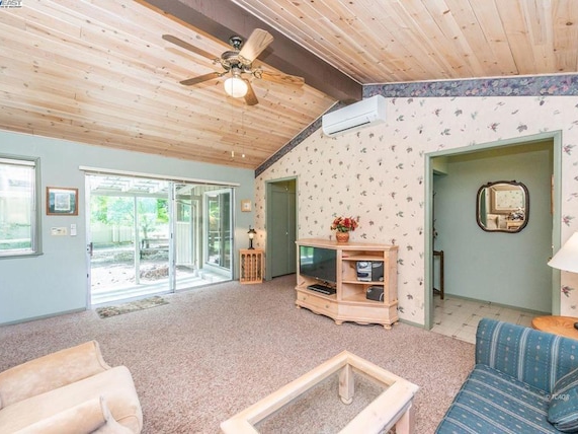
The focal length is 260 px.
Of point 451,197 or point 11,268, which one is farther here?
point 451,197

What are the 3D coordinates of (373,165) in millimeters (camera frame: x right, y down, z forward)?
(1201, -726, 3711)

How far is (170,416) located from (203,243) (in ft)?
13.8

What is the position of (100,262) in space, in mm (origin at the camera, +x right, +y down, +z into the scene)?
(-3292, 790, 4741)

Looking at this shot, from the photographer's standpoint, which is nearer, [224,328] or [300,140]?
[224,328]

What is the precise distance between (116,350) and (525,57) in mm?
4665

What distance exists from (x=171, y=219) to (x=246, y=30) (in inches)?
142

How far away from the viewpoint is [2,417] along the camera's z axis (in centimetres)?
129

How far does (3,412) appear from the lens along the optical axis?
4.36 ft

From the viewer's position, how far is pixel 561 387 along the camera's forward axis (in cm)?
134

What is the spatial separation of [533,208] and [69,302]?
6.79 meters

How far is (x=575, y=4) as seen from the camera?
4.78ft

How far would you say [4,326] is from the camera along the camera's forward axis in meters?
3.48

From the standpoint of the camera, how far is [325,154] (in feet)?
14.5

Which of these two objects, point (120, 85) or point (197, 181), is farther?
point (197, 181)

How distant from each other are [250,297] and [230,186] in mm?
2400

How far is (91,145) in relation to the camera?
13.3 feet

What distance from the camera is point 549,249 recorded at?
11.4 ft

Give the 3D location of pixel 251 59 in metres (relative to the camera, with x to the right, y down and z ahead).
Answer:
(-0.29, -1.23, 2.07)

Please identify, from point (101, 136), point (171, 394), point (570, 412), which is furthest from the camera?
point (101, 136)

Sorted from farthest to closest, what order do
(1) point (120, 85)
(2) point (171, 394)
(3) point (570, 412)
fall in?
(1) point (120, 85) → (2) point (171, 394) → (3) point (570, 412)

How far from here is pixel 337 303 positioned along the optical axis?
340 cm

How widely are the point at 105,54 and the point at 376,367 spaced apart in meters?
3.59
